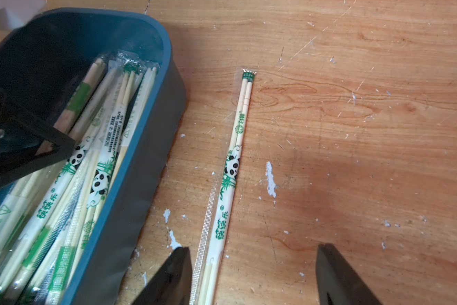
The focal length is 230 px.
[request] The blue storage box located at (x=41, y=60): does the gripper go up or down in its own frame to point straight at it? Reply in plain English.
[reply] For pointing at the blue storage box located at (x=41, y=60), the required vertical shift in the tool frame is up.
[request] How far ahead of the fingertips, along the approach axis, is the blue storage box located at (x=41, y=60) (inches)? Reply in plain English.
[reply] The fingertips would draw even with the blue storage box located at (x=41, y=60) after a forward move of 6.5 in.
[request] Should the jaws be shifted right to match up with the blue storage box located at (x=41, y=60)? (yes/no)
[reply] No.
